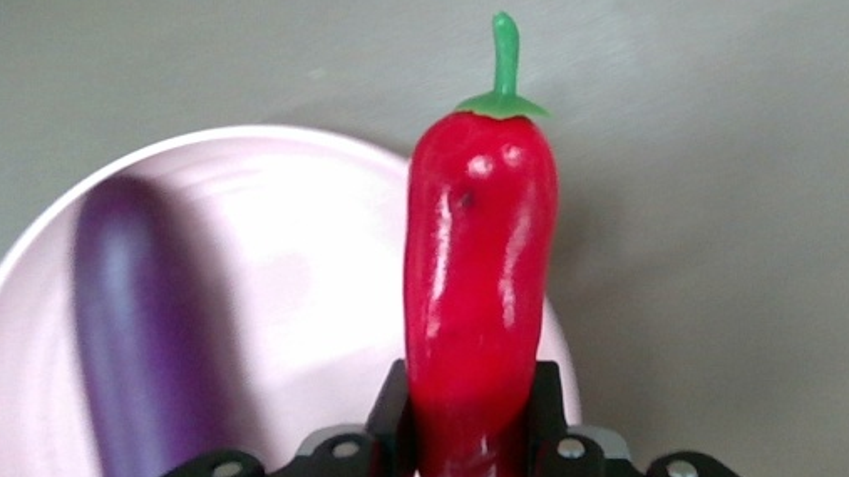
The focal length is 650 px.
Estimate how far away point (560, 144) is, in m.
0.222
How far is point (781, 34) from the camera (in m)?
0.219
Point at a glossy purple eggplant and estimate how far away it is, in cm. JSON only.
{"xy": [141, 353], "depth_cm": 19.2}
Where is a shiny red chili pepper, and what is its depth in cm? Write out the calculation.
Position in the image: (479, 282)
Edge pixels: (405, 277), (545, 284)
Size in pixels = √((545 - 405)² + (284 - 277)²) = 140 px
Physical size ≈ 2.9 cm
Depth = focal length · physical size / size in pixels = 650 · 2.9 / 140 = 13.5 cm
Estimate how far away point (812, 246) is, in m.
0.220
